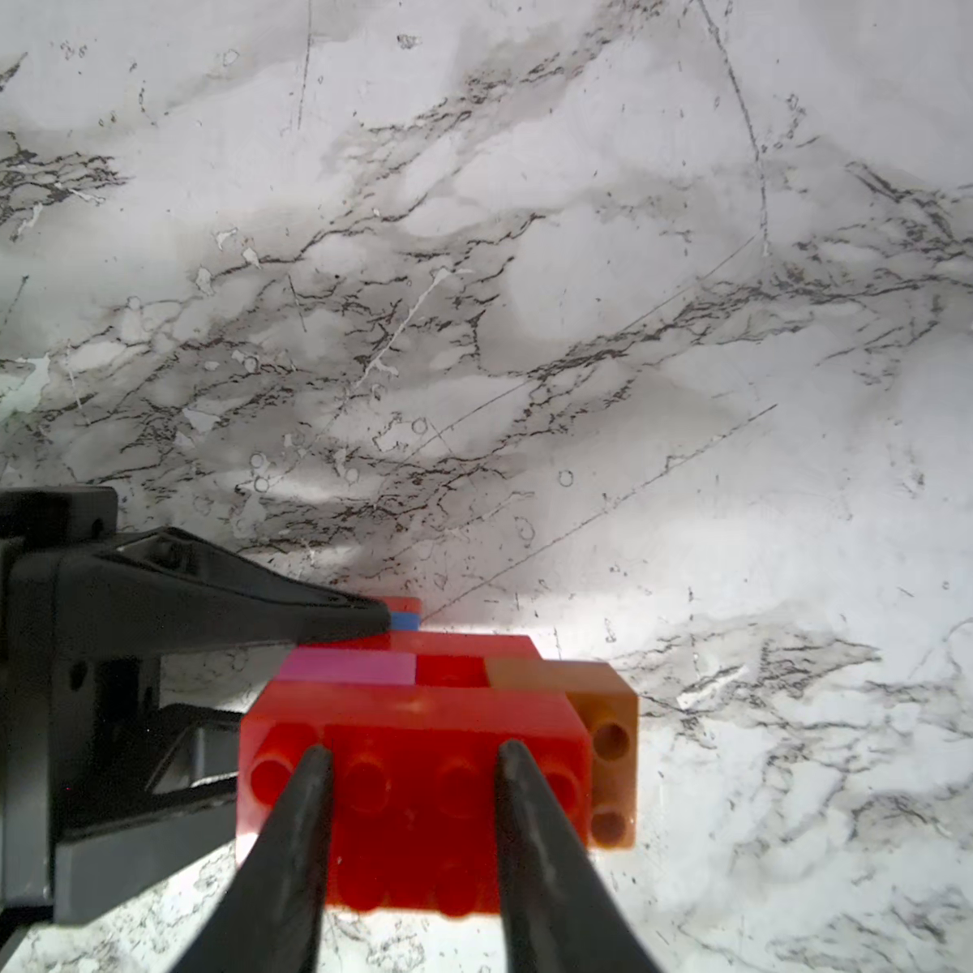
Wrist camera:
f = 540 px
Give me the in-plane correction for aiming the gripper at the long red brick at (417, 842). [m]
0.000 left, then 0.005 down
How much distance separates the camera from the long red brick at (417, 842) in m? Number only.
0.092
